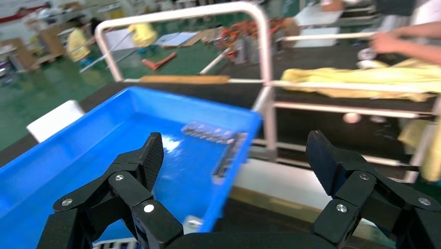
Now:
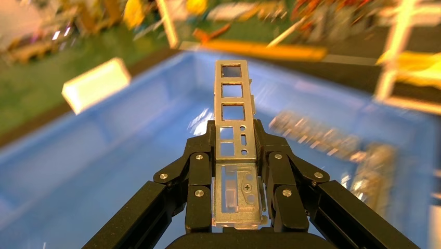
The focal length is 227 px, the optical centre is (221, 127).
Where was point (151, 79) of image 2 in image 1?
[98, 111]
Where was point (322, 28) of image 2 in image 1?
[244, 55]
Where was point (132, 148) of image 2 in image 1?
[89, 158]
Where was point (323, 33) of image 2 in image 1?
[245, 58]
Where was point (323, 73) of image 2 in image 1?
[227, 92]
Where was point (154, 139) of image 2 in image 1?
[104, 151]
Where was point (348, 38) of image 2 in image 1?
hidden
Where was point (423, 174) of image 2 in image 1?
[246, 142]
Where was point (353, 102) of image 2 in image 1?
[224, 110]
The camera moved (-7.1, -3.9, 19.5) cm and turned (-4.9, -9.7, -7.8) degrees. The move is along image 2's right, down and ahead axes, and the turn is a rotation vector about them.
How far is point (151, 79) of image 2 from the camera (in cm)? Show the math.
Match in image 1: (98, 111)
Lens distortion: small
With the camera's turn undone = (98, 111) rotated by (4.9, 9.7, 7.8) degrees = (147, 80)
Parallax in x = 147 − 151 = -4 px, too small to triangulate
Depth ≈ 35.2 cm
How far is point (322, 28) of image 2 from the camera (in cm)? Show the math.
Match in image 1: (244, 55)
Lens distortion: small
With the camera's turn undone = (244, 55) rotated by (4.9, 9.7, 7.8) degrees = (297, 37)
Parallax in x = 297 − 322 = -25 px
Pixels from centre = 297 − 221 = 76 px
Depth = (focal length × move right − pixels from centre × move ahead) ÷ parallax = (227 × (-7.1) − 76 × 19.5) ÷ (-25) = (-1611.7 − 1482) ÷ (-25) = -3093.7 ÷ (-25) = 123.7 cm
